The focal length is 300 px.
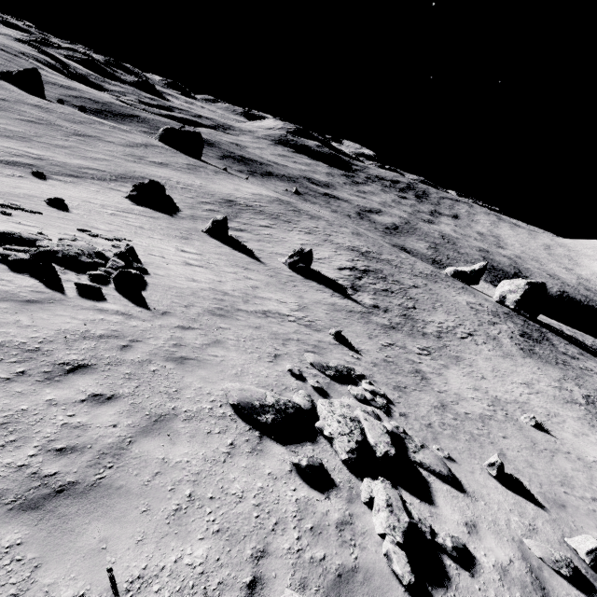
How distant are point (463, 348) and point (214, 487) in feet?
80.8

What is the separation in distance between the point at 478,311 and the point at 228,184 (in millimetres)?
48495

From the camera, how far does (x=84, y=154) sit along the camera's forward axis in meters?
45.3

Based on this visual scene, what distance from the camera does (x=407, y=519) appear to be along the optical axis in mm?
5535

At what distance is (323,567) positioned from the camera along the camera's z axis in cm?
443

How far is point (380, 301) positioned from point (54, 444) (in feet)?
86.1

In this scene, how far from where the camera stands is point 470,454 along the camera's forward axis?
10094 millimetres

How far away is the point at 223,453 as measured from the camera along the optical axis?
5629 mm

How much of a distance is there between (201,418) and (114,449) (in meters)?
1.72

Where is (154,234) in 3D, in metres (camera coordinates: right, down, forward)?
(-10.92, -4.84, 22.61)

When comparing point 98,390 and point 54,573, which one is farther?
point 98,390

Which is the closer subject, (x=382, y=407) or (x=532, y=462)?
(x=382, y=407)

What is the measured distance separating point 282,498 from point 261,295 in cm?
1317

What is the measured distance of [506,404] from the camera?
17.1 m

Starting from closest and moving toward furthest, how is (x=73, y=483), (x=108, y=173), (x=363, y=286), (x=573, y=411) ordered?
(x=73, y=483)
(x=573, y=411)
(x=363, y=286)
(x=108, y=173)

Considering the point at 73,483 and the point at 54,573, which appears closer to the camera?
the point at 54,573

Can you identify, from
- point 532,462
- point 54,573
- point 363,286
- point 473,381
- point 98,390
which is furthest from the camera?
point 363,286

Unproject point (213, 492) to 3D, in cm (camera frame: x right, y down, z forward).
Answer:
(-138, 314, 482)

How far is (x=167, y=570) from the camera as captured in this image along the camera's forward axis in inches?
146

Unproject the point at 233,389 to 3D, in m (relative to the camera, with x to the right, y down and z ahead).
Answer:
(-1.58, 2.21, 7.25)

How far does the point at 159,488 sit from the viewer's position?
456cm

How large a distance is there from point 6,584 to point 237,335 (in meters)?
8.17

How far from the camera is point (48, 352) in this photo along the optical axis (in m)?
6.31
